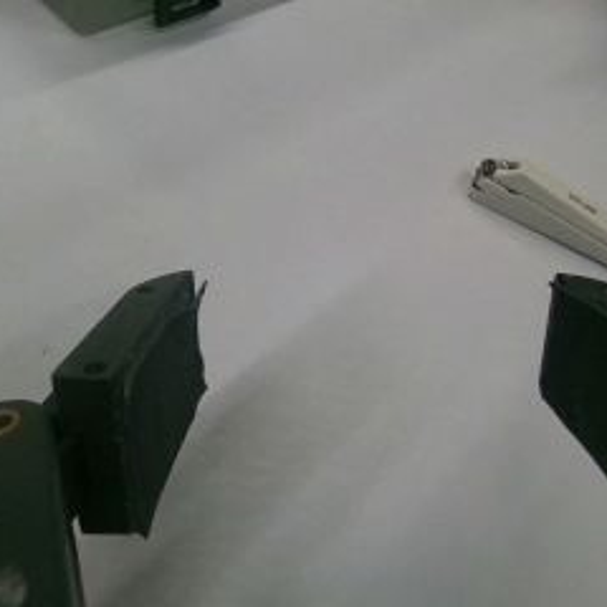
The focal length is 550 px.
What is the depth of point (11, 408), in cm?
6.7
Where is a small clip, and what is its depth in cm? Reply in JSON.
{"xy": [514, 188], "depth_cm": 17.8}
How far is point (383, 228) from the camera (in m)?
0.170
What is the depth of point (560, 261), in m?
0.183
